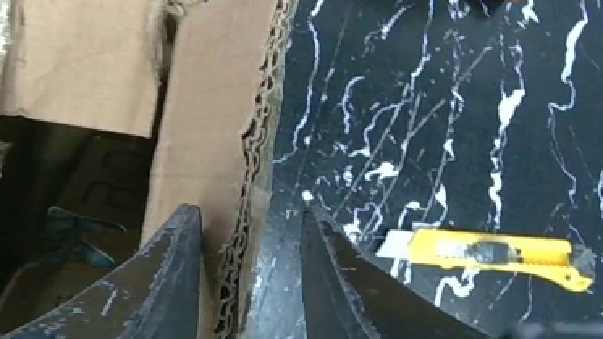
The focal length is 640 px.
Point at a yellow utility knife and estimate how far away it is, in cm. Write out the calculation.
Pixel: (555, 260)
Opposite edges: (389, 233), (594, 270)
Size in the image = √((594 − 389)² + (270 − 233)²) = 208 px
Actual size ≈ 14.3 cm
Depth = focal length × actual size / size in the image = 640 × 14.3 / 208 = 44.0 cm
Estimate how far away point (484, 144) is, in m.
0.431
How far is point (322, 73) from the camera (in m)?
0.423
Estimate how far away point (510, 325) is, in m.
0.419
